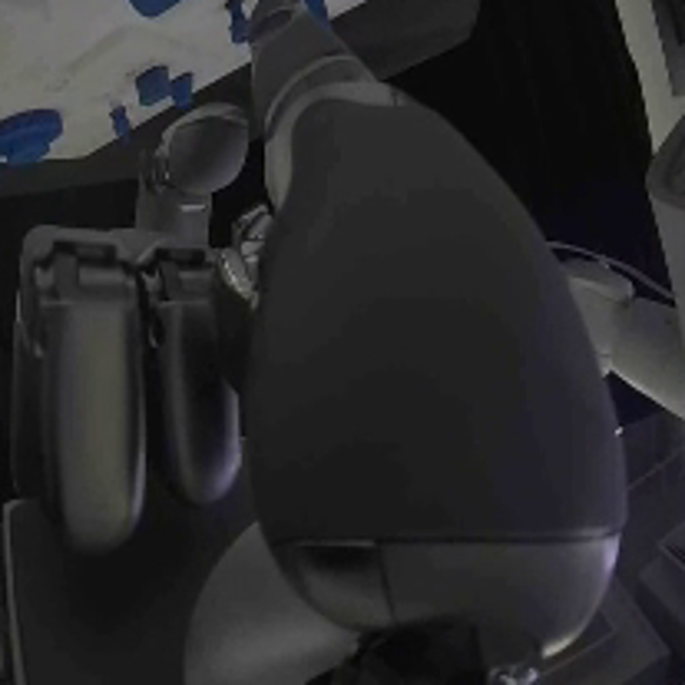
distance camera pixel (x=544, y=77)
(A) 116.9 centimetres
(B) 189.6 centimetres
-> (A) 116.9 centimetres
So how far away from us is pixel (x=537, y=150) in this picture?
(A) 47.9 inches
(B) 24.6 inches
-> (A) 47.9 inches
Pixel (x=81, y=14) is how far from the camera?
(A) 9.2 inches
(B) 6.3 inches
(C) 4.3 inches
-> (B) 6.3 inches
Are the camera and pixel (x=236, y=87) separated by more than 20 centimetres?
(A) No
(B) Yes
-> (B) Yes
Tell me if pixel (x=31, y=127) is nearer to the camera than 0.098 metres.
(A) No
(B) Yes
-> (A) No
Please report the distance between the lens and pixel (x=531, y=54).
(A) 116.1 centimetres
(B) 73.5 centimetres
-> (A) 116.1 centimetres
